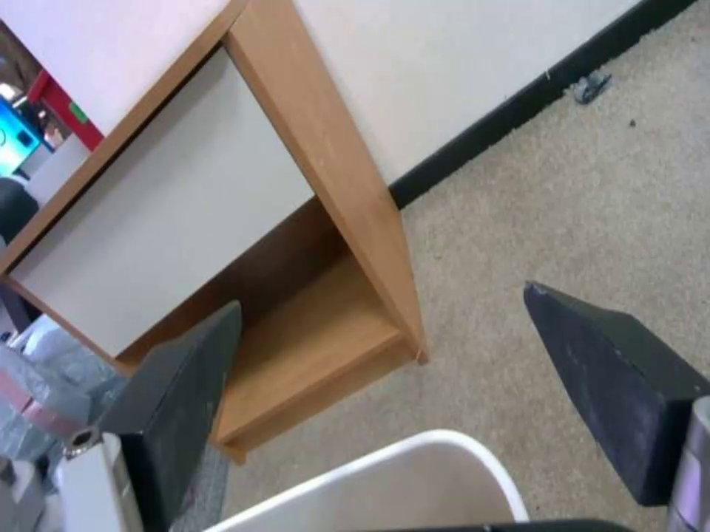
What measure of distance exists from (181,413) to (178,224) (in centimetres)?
39.2

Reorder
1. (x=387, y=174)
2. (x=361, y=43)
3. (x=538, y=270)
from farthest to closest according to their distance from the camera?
(x=387, y=174)
(x=361, y=43)
(x=538, y=270)

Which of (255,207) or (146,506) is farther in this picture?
(255,207)

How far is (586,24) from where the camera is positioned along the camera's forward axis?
26.98 inches

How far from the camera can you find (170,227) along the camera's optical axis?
434mm

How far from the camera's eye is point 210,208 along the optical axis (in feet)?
1.405

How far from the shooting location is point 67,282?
45.5 cm

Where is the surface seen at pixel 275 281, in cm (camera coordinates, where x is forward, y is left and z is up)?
(83.0, 18.6, -2.4)

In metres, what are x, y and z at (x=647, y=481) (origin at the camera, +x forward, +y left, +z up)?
(0.078, -0.064, -0.035)

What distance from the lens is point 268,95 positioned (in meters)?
0.375

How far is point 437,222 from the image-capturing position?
0.745 m

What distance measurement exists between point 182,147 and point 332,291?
37.1cm

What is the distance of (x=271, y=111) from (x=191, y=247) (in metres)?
0.173

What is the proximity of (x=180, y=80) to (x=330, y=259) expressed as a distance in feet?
1.500

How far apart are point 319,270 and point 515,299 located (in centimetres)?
38.5

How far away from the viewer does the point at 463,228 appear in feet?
2.283

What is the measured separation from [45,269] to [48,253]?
0.070 ft

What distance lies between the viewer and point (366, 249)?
1.637 ft

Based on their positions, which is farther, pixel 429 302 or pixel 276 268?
pixel 276 268

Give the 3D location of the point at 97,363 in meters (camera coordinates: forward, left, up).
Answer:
(0.875, 0.637, -0.177)

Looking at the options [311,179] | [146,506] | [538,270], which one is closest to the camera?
[146,506]

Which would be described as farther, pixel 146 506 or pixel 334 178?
pixel 334 178

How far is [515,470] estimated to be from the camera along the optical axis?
0.432 metres
